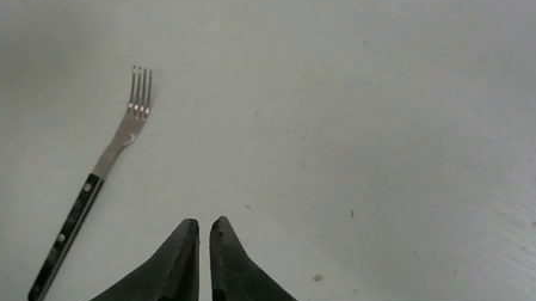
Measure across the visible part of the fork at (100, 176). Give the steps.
Real span ≈ 19.6 cm
Edge pixels: (54, 279), (150, 70)
Span in the image = √((150 − 54)² + (279 − 70)²) = 230 px
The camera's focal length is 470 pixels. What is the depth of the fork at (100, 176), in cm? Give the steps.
Distance = focal length × real span ÷ span in the image = 470 × 19.6 ÷ 230 = 40.1 cm
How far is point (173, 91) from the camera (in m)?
0.402
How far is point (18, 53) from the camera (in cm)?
51.4
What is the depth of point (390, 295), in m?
0.278
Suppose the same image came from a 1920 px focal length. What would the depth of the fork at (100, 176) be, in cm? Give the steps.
Distance = focal length × real span ÷ span in the image = 1920 × 19.6 ÷ 230 = 163.6 cm
